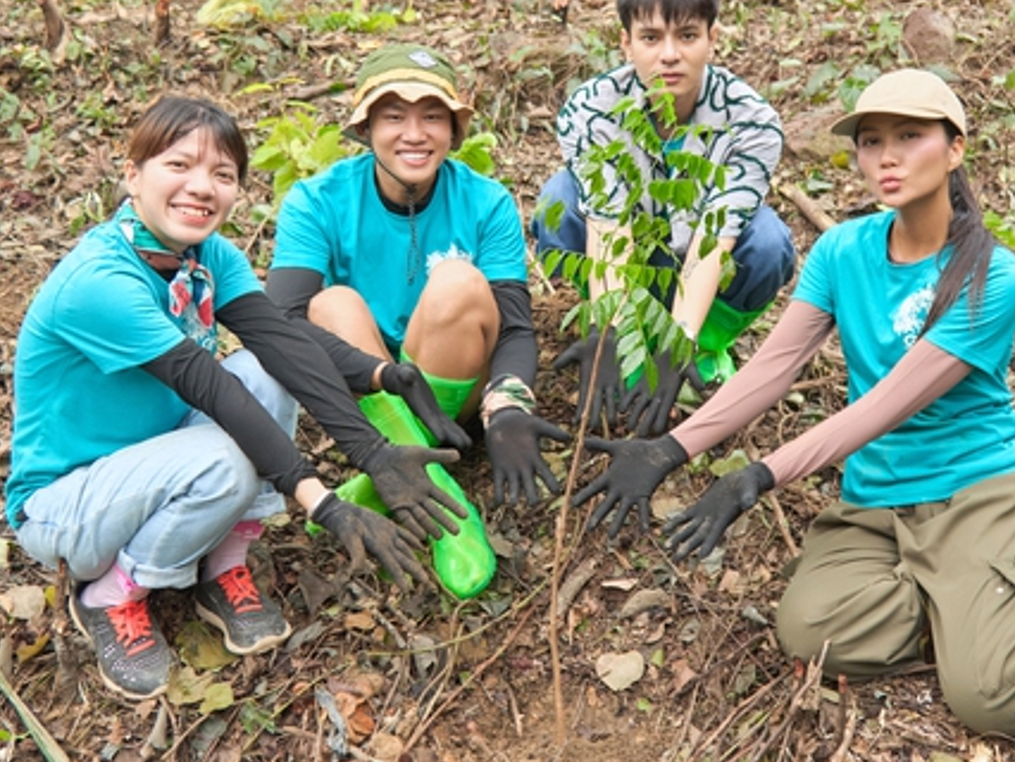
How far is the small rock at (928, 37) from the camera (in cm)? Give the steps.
Edge pixels: (927, 7), (927, 67)
True size: about 28.5 cm
Size in the image = 67 - 7 = 60 px
Focal length: about 1130 px
Depth = focal length * true size / size in the image = 1130 * 28.5 / 60 = 536.8 cm
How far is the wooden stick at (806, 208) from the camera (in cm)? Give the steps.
Edge pixels: (783, 183), (829, 229)
True size: about 26.2 cm
Size in the image = sqrt((829 - 783)^2 + (229 - 183)^2) = 65 px
Depth = focal length * true size / size in the image = 1130 * 26.2 / 65 = 455.5 cm
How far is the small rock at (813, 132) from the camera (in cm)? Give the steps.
Edge pixels: (784, 129), (843, 113)
True size: about 26.9 cm
Size in the image = sqrt((843 - 784)^2 + (129 - 113)^2) = 61 px
Depth = focal length * true size / size in the image = 1130 * 26.9 / 61 = 498.3 cm
